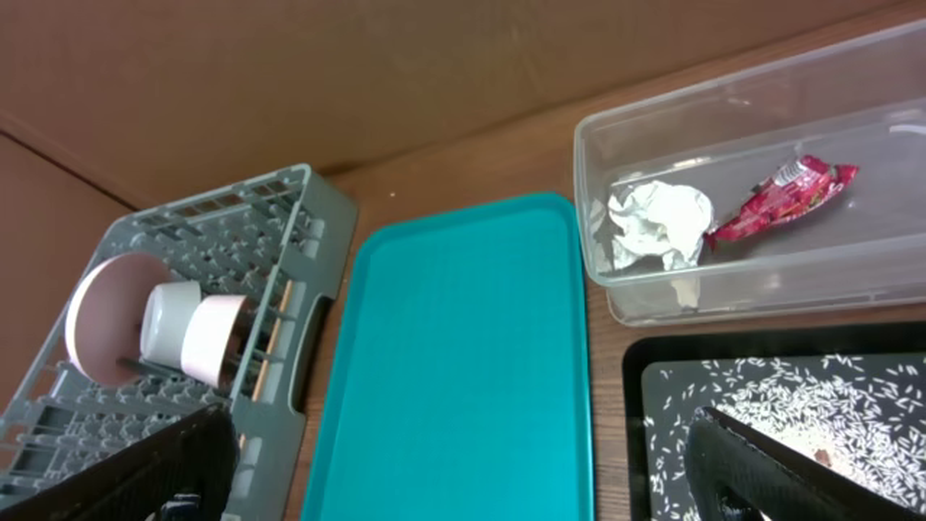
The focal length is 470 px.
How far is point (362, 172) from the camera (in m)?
0.76
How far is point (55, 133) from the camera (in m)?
0.76
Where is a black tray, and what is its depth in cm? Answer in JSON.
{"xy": [878, 339], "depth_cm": 34.6}
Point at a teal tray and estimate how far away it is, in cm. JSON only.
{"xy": [455, 434], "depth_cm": 47.0}
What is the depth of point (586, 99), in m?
0.62
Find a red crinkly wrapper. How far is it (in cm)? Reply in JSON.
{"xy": [808, 180], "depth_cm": 42.0}
